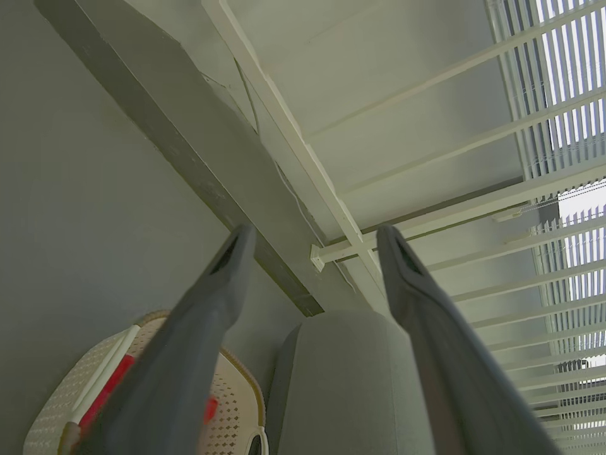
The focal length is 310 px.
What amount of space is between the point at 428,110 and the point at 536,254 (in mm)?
590

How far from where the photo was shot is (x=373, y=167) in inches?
42.06

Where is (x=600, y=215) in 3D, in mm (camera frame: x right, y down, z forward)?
(893, -36, 884)

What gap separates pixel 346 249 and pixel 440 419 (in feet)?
3.052

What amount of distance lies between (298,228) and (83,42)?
0.706 metres

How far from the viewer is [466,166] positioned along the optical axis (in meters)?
1.018

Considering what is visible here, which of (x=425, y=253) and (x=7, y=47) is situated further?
(x=425, y=253)

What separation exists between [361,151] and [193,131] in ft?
1.864

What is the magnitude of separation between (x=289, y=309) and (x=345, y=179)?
1.621 feet

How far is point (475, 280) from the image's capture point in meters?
1.132

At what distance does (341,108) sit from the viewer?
0.950 metres

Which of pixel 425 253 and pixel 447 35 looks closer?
pixel 447 35

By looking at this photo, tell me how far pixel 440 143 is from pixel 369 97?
0.279m

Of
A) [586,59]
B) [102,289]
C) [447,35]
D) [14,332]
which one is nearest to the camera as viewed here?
[14,332]

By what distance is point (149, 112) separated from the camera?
0.620 meters

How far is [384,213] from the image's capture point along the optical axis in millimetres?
1173

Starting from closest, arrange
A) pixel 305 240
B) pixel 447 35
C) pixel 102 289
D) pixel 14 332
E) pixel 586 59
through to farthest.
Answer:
pixel 14 332, pixel 102 289, pixel 586 59, pixel 447 35, pixel 305 240

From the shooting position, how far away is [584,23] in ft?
1.997

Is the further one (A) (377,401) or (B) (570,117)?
(B) (570,117)

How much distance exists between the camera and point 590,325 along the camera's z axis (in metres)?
1.121

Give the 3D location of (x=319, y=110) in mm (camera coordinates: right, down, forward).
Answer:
(51, -371, 966)

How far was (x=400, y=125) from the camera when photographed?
96.5 centimetres

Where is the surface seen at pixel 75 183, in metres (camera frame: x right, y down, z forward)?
(-0.374, -0.072, 0.495)
